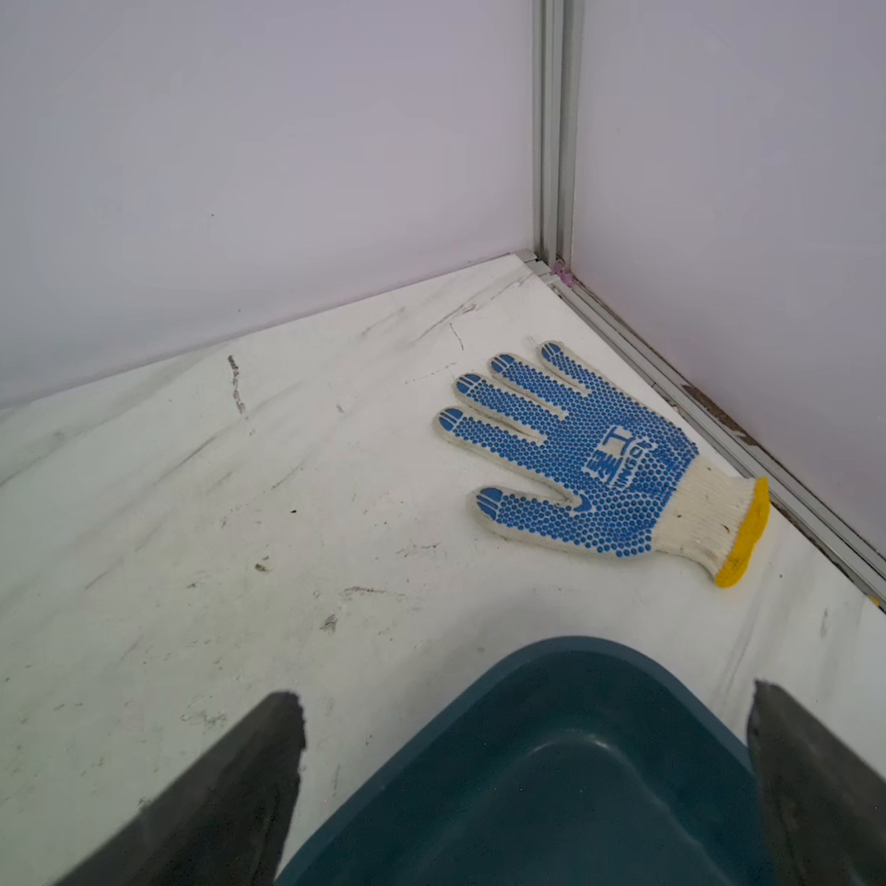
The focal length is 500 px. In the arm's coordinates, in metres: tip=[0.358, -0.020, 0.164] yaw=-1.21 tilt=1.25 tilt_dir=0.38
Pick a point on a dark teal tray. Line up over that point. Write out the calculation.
Dark teal tray: pixel (577, 773)
Where the gripper would land: (530, 842)
Offset right in the image ≈ 0.020 m
Offset up in the image ≈ 0.021 m
Image right, in the arm's axes = (cos(yaw), sin(yaw)) = (cos(-1.21), sin(-1.21)) = (0.353, -0.936)
Image up, in the arm's axes = (-sin(yaw), cos(yaw)) = (0.936, 0.353)
Move = offset right × image right + offset up × image up = 0.020 × (0.353, -0.936) + 0.021 × (0.936, 0.353) = (0.027, -0.011) m
Target = tip + move = (0.358, -0.020) + (0.027, -0.011) = (0.385, -0.031) m
Length of the move = √(0.027² + (-0.011)²) = 0.029 m
Lined up already (within 0.02 m)? 0.029 ≥ 0.02, so no
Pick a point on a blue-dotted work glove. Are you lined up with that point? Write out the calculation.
Blue-dotted work glove: pixel (557, 422)
Where the gripper would land: (530, 842)
Offset right in the image ≈ 0.023 m
Offset up in the image ≈ 0.215 m
Image right, in the arm's axes = (cos(yaw), sin(yaw)) = (cos(-1.21), sin(-1.21)) = (0.353, -0.936)
Image up, in the arm's axes = (-sin(yaw), cos(yaw)) = (0.936, 0.353)
Move = offset right × image right + offset up × image up = 0.023 × (0.353, -0.936) + 0.215 × (0.936, 0.353) = (0.209, 0.054) m
Target = tip + move = (0.358, -0.020) + (0.209, 0.054) = (0.567, 0.034) m
Length of the move = √(0.209² + 0.054²) = 0.216 m
Lined up (within 0.02 m)? 0.216 ≥ 0.02, so no
